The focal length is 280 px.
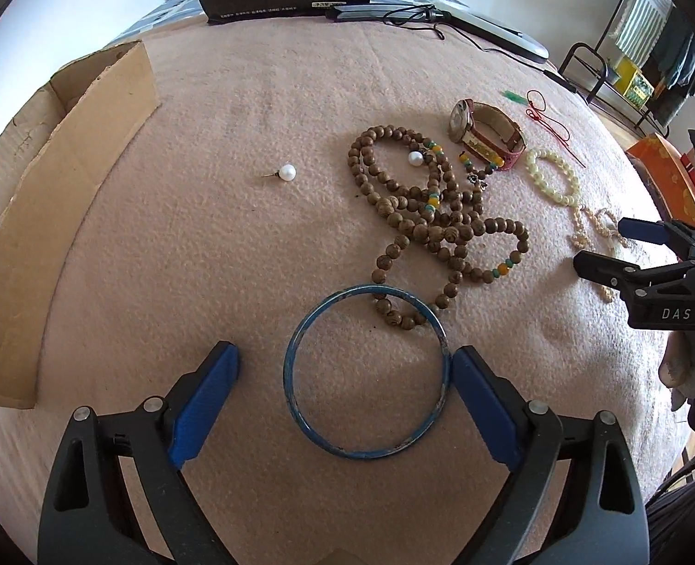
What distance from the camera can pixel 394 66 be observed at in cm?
20.4

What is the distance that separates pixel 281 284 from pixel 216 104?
153mm

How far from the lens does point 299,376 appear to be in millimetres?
108

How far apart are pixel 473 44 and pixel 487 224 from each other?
0.37 metres

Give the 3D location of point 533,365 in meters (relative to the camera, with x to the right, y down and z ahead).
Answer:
(0.095, 0.043, 0.118)

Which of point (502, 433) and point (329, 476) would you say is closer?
point (502, 433)

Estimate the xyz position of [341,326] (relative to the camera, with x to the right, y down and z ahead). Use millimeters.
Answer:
(-2, 18, 116)

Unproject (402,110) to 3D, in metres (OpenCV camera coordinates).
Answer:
(0.041, -0.123, 0.175)

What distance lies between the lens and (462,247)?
0.428ft

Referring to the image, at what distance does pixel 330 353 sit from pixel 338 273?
0.113ft

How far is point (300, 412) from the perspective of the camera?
0.10 metres

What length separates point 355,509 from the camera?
0.293ft

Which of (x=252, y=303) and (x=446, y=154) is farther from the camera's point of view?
(x=446, y=154)

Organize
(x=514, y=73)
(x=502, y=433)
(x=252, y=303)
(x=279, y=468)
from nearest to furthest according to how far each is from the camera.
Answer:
(x=502, y=433) < (x=279, y=468) < (x=252, y=303) < (x=514, y=73)

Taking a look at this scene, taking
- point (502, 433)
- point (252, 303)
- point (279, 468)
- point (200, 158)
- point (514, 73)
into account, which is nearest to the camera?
point (502, 433)

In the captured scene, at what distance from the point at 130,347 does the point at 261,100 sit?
17.9 centimetres

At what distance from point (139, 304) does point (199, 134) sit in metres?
0.12

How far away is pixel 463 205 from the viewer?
0.482ft

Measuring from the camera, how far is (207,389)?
0.08 metres

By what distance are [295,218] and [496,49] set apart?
0.45 m

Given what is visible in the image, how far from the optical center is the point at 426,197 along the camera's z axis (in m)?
0.14

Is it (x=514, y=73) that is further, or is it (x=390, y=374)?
(x=514, y=73)

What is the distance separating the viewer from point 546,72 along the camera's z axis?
0.28 metres
